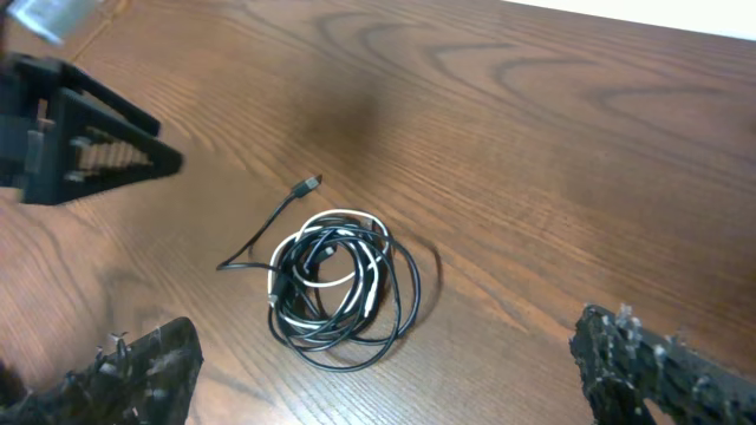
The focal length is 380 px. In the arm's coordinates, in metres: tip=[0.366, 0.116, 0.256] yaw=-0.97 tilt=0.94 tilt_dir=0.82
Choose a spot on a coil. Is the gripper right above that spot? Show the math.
Coil: at (343, 283)
Where the gripper would land: (468, 393)
Error right in the picture ≈ -0.115 m
Error up in the picture ≈ 0.103 m
Picture right, in the arm's axes = (cos(yaw), sin(yaw)) = (cos(-0.97), sin(-0.97)) = (0.565, -0.825)
Picture up, in the arm's axes = (-sin(yaw), cos(yaw)) = (0.825, 0.565)
Move = error right * picture right + error up * picture up = -0.115 * (0.565, -0.825) + 0.103 * (0.825, 0.565) = (0.020, 0.153) m
New position = tip + move = (0.366, 0.116) + (0.020, 0.153) = (0.386, 0.269) m
Length of the move = sqrt(0.020^2 + 0.153^2) = 0.154 m
Lined up (within 0.02 m)? 0.154 >= 0.02, so no
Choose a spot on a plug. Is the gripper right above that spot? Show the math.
Plug: at (310, 184)
Where the gripper would land: (468, 393)
Error right in the picture ≈ -0.158 m
Error up in the picture ≈ 0.222 m
Picture right, in the arm's axes = (cos(yaw), sin(yaw)) = (cos(-0.97), sin(-0.97)) = (0.565, -0.825)
Picture up, in the arm's axes = (-sin(yaw), cos(yaw)) = (0.825, 0.565)
Move = error right * picture right + error up * picture up = -0.158 * (0.565, -0.825) + 0.222 * (0.825, 0.565) = (0.094, 0.256) m
New position = tip + move = (0.366, 0.116) + (0.094, 0.256) = (0.460, 0.372) m
Length of the move = sqrt(0.094^2 + 0.256^2) = 0.273 m
Lined up (within 0.02 m)? 0.273 >= 0.02, so no
